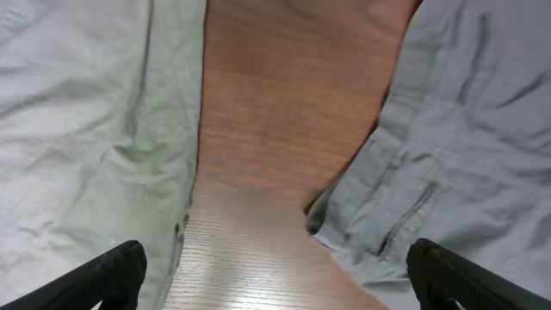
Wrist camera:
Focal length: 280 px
Query: If I wanted my jaws lined up with the grey fabric at pixel (444, 182), how far would I slide sideways, in centimetres? Round it.
Result: right 22 centimeters
Query: What depth would a depth sensor at the camera report for the grey fabric at pixel (444, 182), in centimetres? Round it.
Result: 38 centimeters
